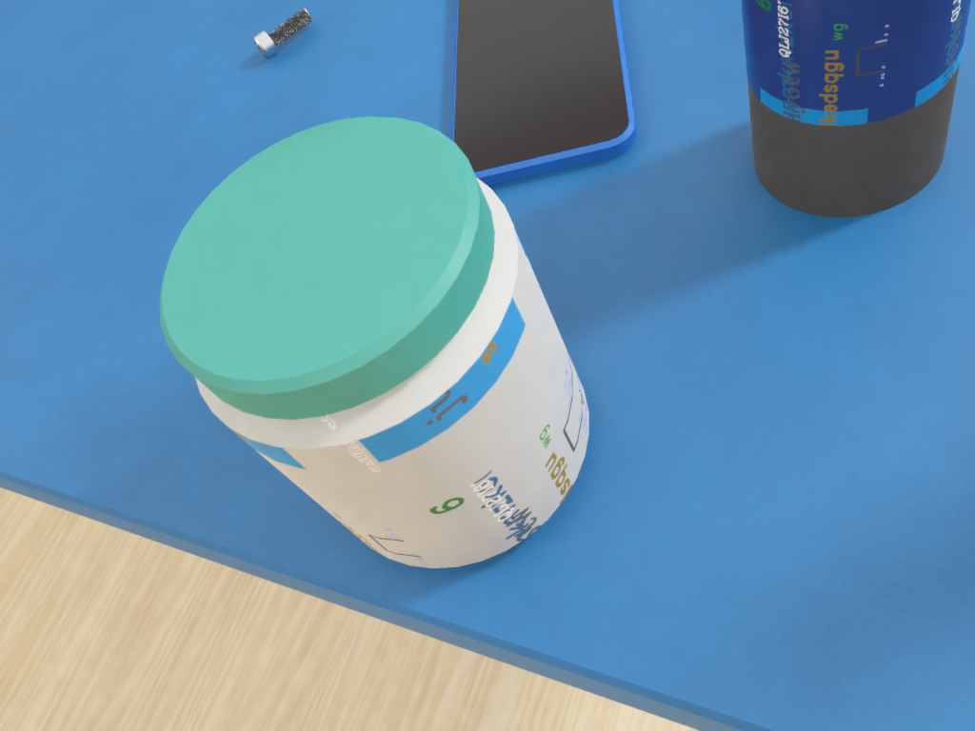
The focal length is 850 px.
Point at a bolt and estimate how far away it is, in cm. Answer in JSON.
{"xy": [281, 33], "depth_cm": 42.7}
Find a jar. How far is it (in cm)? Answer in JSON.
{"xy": [381, 340], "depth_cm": 16.8}
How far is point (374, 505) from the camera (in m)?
0.21
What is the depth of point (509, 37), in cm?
36.6
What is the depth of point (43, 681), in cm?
133.2
